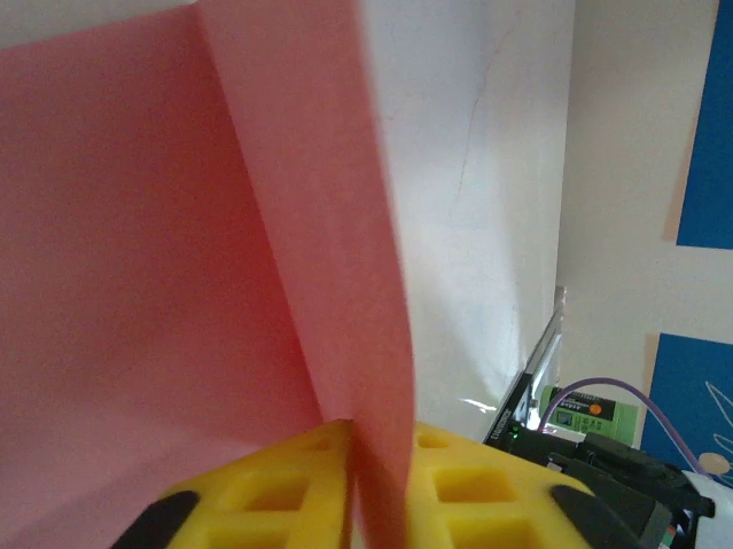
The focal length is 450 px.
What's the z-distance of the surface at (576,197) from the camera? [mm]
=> That's 596 mm.
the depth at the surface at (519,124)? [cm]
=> Somewhere near 34.7 cm.
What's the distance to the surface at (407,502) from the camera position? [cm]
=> Roughly 6.2 cm from the viewpoint.
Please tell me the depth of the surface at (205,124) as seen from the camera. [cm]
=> I'd estimate 11.4 cm.
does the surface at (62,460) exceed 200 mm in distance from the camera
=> No
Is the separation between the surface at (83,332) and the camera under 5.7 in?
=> Yes
